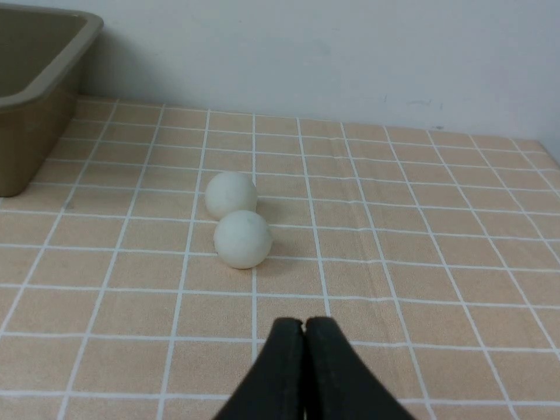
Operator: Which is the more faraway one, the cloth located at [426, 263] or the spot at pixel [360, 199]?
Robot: spot at pixel [360, 199]
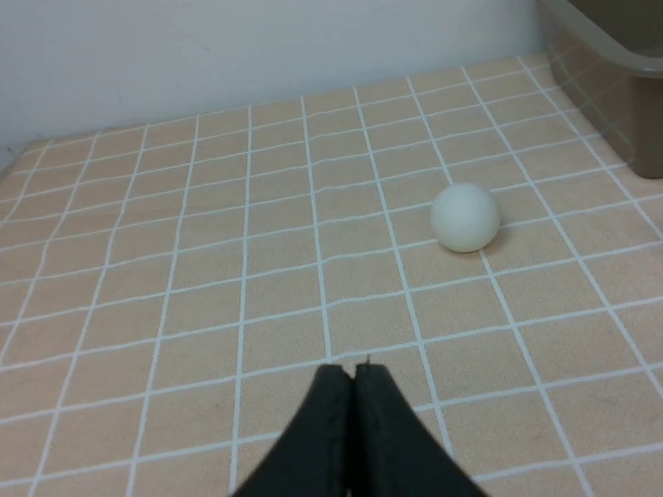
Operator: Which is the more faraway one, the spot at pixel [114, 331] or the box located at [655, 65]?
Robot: spot at pixel [114, 331]
